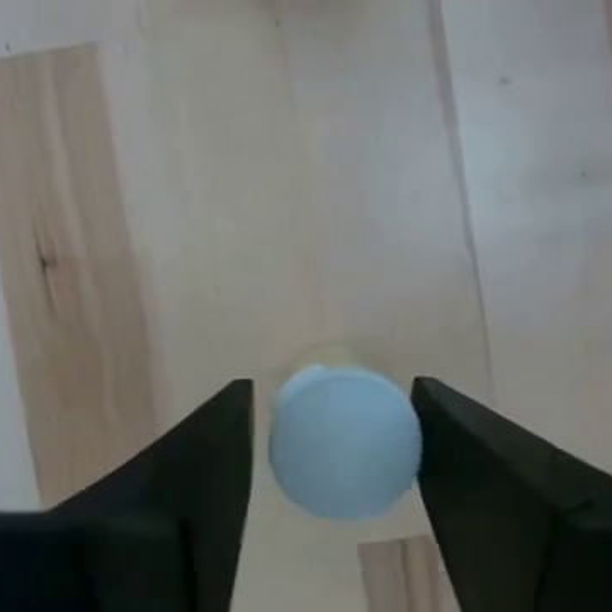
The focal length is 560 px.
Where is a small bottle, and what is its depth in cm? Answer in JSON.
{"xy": [347, 441], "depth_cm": 9.2}
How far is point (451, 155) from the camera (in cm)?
15.1
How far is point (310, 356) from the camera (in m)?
0.15
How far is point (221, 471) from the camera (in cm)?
7.5
